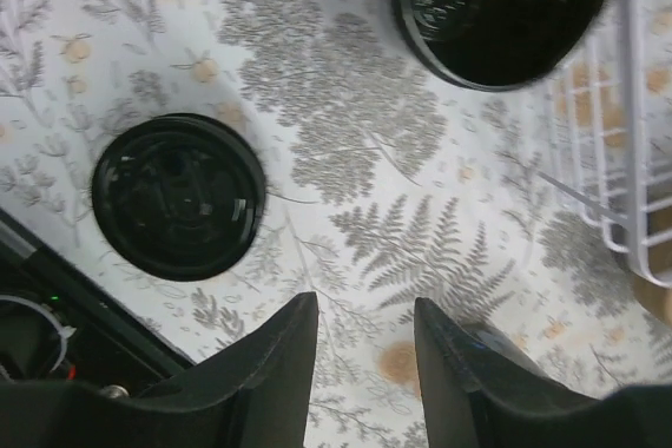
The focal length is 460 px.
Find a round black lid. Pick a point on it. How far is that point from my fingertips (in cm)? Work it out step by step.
Where the fingertips would meet: pixel (363, 307), depth ≈ 14.9 cm
Round black lid: pixel (179, 182), depth ≈ 26.4 cm
Ahead = object depth − fingertip depth = 26.4 − 14.9 = 11.5 cm
Right of the fingertips ≈ -10.7 cm
Down from the fingertips ≈ -5.8 cm
Straight-line distance = √(ahead² + right² + down²) = √(11.5² + (-10.7)² + (-5.8)²) = 16.7 cm
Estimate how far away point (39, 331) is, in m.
0.280
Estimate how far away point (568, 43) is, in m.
0.189
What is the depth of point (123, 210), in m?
0.259
